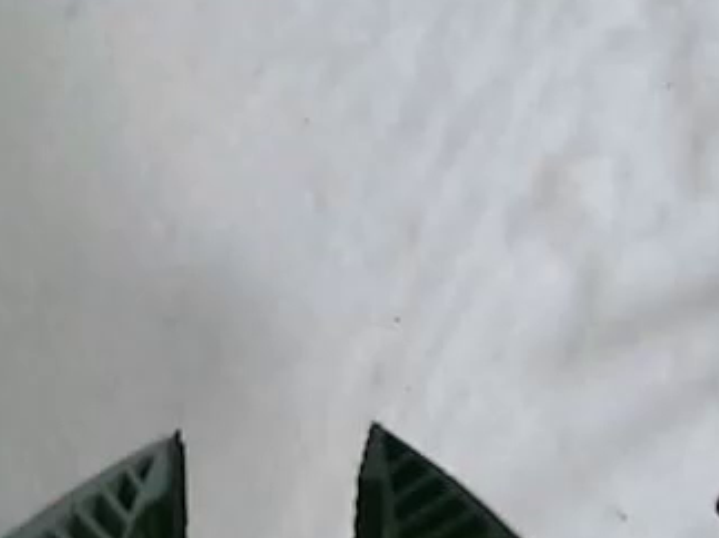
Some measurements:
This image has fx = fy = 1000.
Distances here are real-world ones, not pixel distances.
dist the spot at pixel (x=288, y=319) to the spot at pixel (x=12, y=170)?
2.5 inches
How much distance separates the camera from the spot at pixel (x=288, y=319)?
7.2 inches
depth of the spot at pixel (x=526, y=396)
7.0 inches
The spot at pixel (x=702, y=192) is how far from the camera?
7.1 inches
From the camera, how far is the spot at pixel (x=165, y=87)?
7.7 inches
